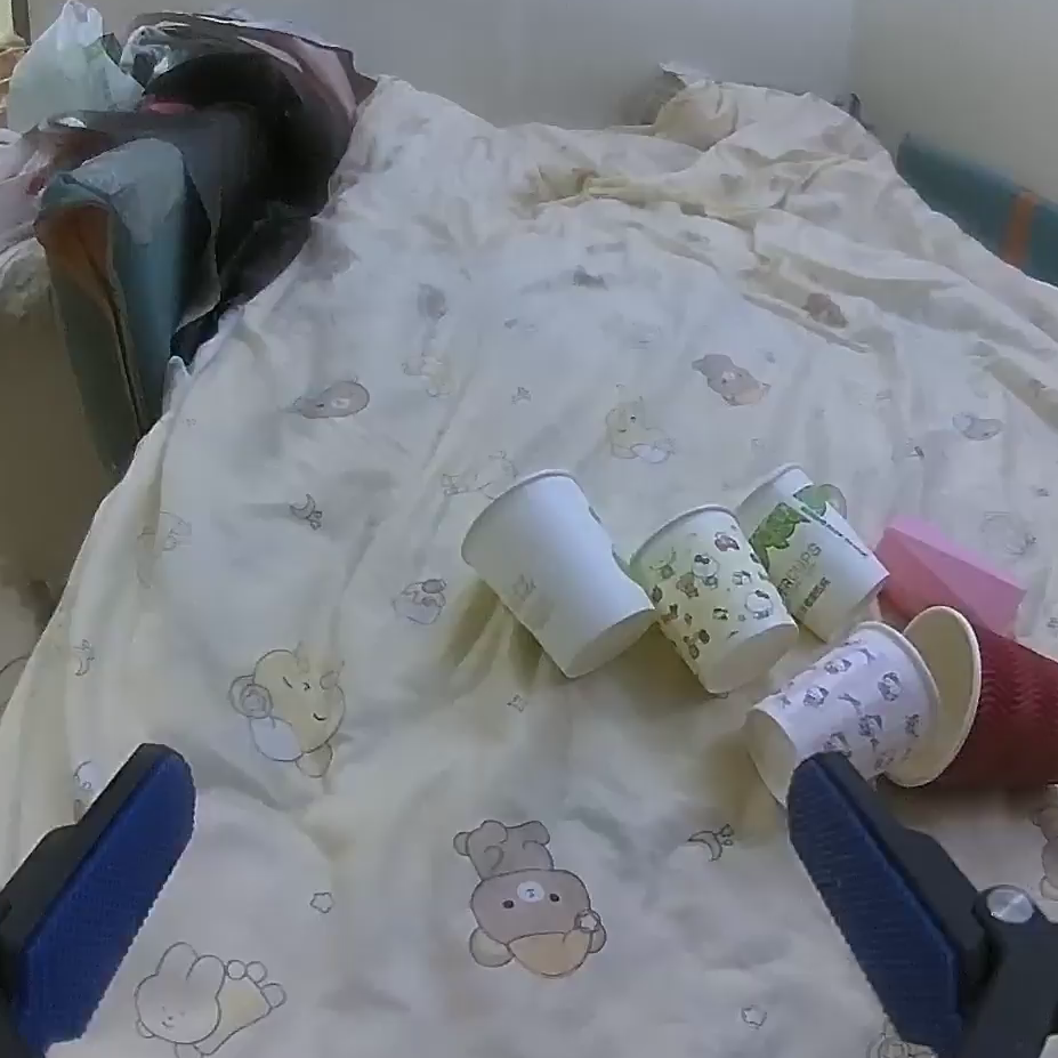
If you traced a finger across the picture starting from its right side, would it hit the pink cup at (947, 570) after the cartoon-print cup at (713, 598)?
no

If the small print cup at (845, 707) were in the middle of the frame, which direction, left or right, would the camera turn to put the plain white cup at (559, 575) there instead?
left

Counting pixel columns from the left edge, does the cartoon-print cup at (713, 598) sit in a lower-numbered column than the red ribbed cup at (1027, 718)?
yes

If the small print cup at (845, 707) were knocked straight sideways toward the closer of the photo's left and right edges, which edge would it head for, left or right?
right

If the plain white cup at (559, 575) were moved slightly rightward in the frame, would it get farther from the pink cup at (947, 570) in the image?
no

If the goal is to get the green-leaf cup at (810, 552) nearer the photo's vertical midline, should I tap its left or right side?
right

